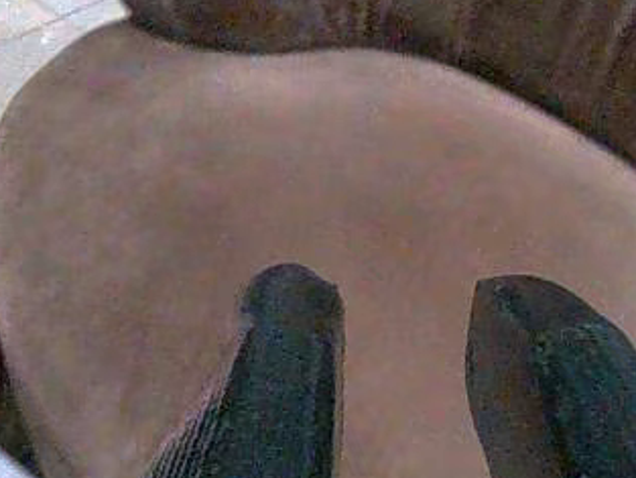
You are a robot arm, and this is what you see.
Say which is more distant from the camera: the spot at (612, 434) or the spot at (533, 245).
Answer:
The spot at (533, 245)
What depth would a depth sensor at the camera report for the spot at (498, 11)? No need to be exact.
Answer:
71 cm
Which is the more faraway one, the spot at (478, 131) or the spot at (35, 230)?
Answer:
The spot at (478, 131)
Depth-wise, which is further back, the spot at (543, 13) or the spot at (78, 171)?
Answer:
The spot at (543, 13)
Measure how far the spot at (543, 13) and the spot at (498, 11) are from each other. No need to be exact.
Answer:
4 cm
